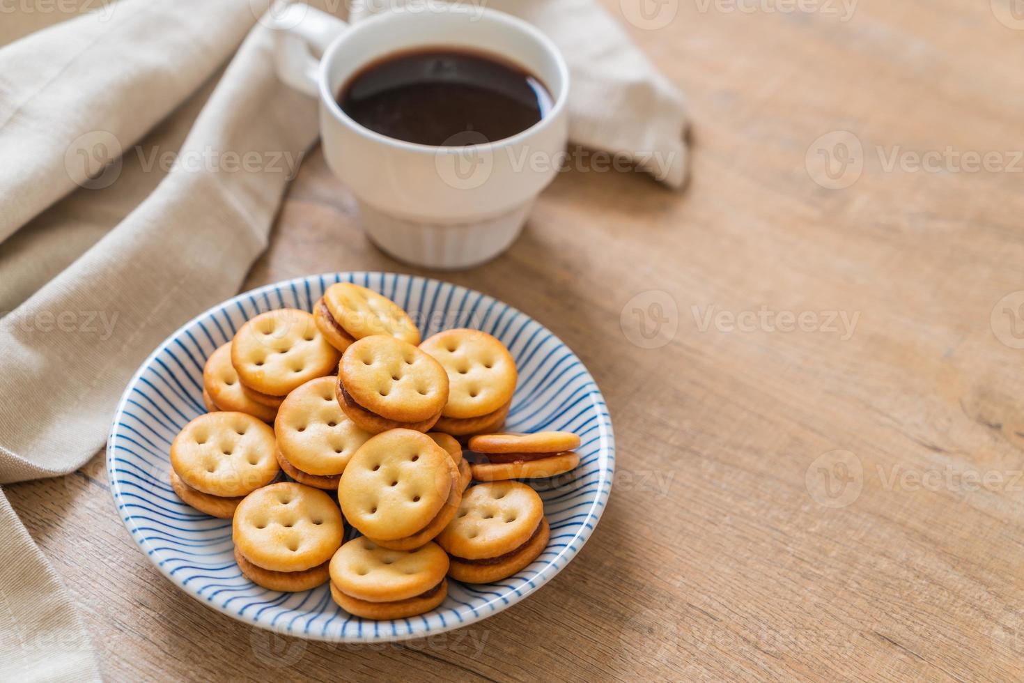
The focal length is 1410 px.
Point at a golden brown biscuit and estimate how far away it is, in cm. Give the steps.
Location: (388, 580)
Opposite edges: (331, 578), (446, 582)
Size in pixels = sqrt((446 - 331)^2 + (582 - 578)^2) = 115 px
True size: about 3.7 cm
Distance from the camera = focal length * true size / size in pixels = 1410 * 3.7 / 115 = 45.4 cm
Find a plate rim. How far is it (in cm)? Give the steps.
Location: (363, 635)
Opposite edges: (109, 434), (600, 516)
Size in pixels = sqrt((600 - 109)^2 + (516 - 434)^2) = 498 px
True size: about 16.6 cm
Distance from the camera = focal length * true size / size in pixels = 1410 * 16.6 / 498 = 47.0 cm
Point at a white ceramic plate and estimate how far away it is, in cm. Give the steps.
Location: (315, 608)
Opposite edges: (111, 481), (610, 432)
Size in pixels = sqrt((610 - 111)^2 + (481 - 432)^2) = 501 px
True size: about 17.5 cm
Distance from the camera = focal length * true size / size in pixels = 1410 * 17.5 / 501 = 49.3 cm
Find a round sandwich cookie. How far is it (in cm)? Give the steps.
Location: (400, 490)
Opposite edges: (342, 511), (457, 467)
Size in pixels = sqrt((457 - 342)^2 + (511 - 467)^2) = 123 px
True size: about 4.0 cm
Distance from the camera = focal length * true size / size in pixels = 1410 * 4.0 / 123 = 45.9 cm
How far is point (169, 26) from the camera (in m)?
0.623
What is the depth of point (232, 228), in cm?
59.0
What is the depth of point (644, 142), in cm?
65.6
